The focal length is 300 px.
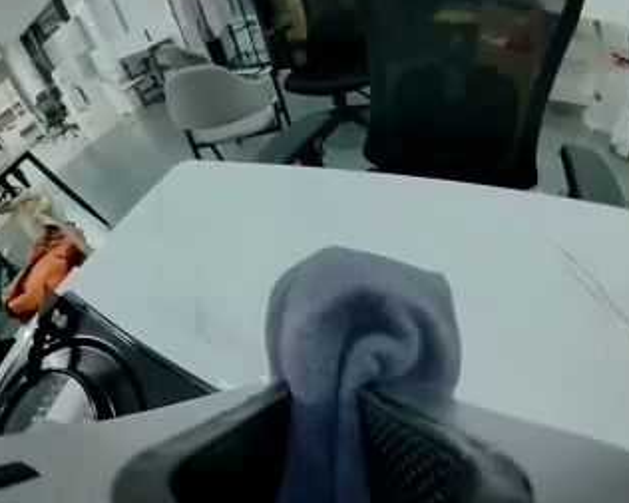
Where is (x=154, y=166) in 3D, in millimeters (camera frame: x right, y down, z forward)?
(-1317, -690, 2267)

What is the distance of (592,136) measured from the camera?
1504mm

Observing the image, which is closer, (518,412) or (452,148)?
(518,412)

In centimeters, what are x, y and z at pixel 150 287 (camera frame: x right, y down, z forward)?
(-19.2, 4.3, 33.0)

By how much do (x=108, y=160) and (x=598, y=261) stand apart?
3.58 m

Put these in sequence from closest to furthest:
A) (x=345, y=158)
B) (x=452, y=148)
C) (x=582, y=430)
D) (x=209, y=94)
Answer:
(x=582, y=430) → (x=452, y=148) → (x=209, y=94) → (x=345, y=158)

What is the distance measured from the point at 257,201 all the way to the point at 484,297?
282 millimetres

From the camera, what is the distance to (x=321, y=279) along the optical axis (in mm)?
113

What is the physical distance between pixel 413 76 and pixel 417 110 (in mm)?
85

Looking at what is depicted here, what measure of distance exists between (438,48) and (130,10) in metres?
4.21

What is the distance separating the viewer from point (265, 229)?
345 mm

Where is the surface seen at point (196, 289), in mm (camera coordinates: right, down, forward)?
(-127, 41, 313)

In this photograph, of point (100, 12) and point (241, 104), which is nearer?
point (241, 104)

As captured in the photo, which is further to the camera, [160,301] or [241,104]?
[241,104]

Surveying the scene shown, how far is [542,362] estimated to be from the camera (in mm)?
187

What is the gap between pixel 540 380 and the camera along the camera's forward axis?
0.18m

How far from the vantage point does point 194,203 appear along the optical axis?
41.3cm

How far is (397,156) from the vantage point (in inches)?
31.21

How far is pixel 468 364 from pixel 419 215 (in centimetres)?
16.0

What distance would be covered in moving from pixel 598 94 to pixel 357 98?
1.69 m

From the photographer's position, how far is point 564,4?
380 millimetres

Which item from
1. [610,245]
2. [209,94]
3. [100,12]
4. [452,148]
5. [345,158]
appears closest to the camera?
[610,245]

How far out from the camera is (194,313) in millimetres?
294
